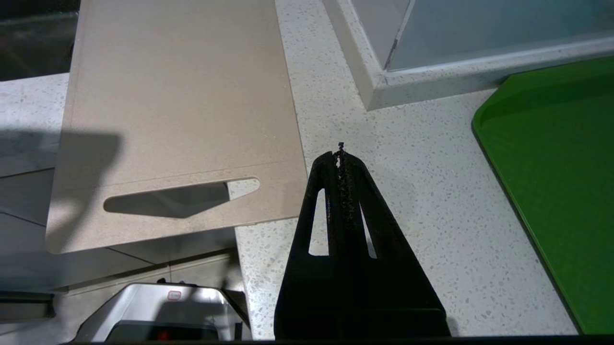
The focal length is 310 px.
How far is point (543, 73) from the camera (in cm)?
35.3
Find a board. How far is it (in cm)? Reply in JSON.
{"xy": [177, 105], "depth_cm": 33.3}
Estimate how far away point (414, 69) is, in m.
0.318
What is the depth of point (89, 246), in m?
0.278
